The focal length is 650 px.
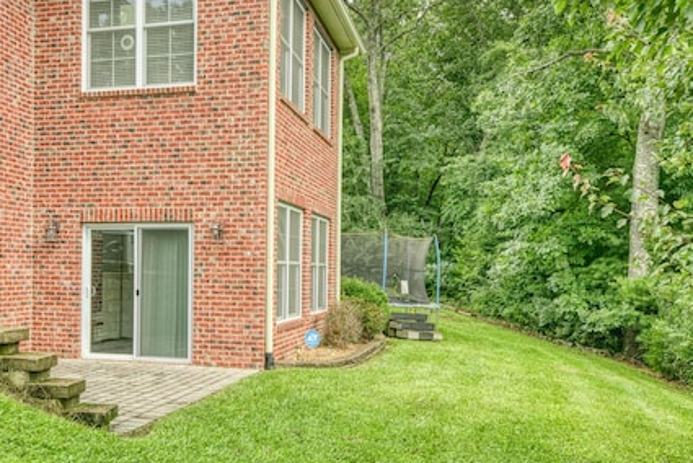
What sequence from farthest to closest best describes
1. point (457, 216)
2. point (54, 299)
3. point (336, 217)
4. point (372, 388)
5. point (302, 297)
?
point (457, 216) → point (336, 217) → point (302, 297) → point (54, 299) → point (372, 388)

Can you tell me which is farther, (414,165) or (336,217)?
(414,165)

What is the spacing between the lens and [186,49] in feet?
28.5

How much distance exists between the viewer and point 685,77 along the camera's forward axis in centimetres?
475

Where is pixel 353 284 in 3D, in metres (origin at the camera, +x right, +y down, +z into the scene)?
(0.11, 1.07, 13.20)

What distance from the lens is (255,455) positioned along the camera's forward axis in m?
4.58

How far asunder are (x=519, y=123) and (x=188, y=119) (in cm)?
1114

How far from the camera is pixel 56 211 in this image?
871cm

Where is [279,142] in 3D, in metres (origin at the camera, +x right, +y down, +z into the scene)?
(-0.92, -1.21, 8.92)

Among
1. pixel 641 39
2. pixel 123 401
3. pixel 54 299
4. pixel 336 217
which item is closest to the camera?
pixel 641 39

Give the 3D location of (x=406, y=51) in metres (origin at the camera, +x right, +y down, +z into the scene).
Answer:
(2.38, -7.30, 27.33)

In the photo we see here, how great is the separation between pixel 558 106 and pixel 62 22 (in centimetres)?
1184

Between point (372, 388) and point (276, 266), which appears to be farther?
point (276, 266)

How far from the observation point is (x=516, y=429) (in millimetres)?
5987

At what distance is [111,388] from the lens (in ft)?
21.9

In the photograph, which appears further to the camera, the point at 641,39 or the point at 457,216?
the point at 457,216

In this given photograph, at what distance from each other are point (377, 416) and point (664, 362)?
9121mm

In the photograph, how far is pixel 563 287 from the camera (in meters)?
16.1

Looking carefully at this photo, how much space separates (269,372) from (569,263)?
10857 mm

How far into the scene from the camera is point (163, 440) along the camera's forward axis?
15.4 feet

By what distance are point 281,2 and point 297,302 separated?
4.43 meters

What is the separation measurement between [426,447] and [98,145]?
6044mm

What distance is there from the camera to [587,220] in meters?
16.5
